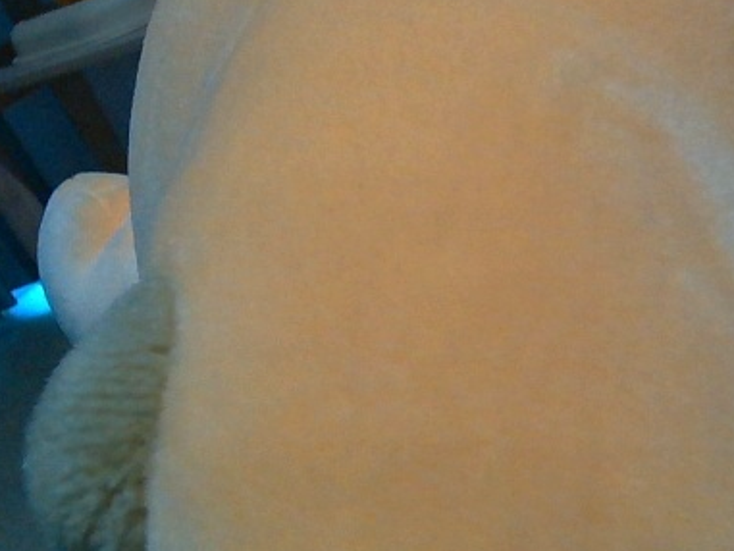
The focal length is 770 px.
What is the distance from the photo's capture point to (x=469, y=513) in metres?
0.061

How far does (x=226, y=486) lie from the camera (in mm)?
65

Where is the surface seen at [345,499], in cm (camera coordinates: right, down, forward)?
(-0.2, 1.9, 6.2)

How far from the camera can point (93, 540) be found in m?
0.070

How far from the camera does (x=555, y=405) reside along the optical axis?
6.1 centimetres

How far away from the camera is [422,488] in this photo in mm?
61

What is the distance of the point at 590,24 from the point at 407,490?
4.3 cm

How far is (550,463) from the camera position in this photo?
0.061m

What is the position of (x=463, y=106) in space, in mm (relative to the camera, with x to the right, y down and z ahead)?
(8, -14, 64)

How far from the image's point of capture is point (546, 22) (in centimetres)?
6.7

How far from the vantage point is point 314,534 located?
63 millimetres

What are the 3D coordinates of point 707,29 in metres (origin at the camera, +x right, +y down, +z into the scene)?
(0.033, -0.024, 0.074)

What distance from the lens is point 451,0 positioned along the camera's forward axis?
7.0 cm
